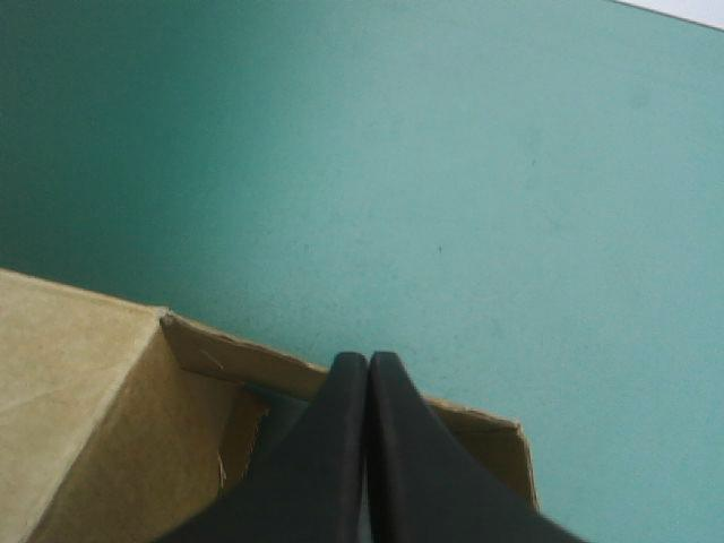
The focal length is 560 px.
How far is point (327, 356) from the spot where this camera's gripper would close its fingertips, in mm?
221

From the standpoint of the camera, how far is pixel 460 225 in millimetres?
363

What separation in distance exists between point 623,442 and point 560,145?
0.19 m

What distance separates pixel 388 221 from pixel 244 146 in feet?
0.35

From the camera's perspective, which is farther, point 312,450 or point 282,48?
point 282,48

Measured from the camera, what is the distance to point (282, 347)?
0.34m

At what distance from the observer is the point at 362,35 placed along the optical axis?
15.40 inches

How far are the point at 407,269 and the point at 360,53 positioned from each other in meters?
0.15

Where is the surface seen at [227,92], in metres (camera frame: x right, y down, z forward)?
(-0.089, -0.102, 0.375)

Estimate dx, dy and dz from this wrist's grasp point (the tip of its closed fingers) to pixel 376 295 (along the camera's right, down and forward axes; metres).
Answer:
(0.008, 0.000, 0.227)

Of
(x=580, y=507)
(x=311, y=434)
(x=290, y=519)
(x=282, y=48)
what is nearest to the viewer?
(x=290, y=519)

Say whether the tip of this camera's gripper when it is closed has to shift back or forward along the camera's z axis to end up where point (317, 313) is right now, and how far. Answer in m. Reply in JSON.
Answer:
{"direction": "forward", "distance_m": 0.223}

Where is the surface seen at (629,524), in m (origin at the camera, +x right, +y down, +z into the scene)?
(0.156, 0.162, 0.328)

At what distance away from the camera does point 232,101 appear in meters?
0.37

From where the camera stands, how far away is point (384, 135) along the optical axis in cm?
37.5

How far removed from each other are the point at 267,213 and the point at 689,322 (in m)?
0.28

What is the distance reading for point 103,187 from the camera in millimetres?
355

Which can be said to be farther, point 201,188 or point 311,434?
point 201,188

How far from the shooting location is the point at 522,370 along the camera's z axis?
0.34m

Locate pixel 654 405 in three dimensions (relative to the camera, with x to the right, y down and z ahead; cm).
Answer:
(17.9, 9.8, 34.5)

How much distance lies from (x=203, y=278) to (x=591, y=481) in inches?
10.30

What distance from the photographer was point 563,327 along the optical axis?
35.2 cm

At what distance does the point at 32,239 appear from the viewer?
0.34 metres

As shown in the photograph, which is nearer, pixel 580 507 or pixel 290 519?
pixel 290 519

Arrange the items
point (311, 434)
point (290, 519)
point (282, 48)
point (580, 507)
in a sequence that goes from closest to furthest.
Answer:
1. point (290, 519)
2. point (311, 434)
3. point (580, 507)
4. point (282, 48)

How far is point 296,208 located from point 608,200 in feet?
0.68

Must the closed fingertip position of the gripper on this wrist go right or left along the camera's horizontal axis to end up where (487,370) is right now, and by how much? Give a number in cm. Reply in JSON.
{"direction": "right", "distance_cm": 7.6}
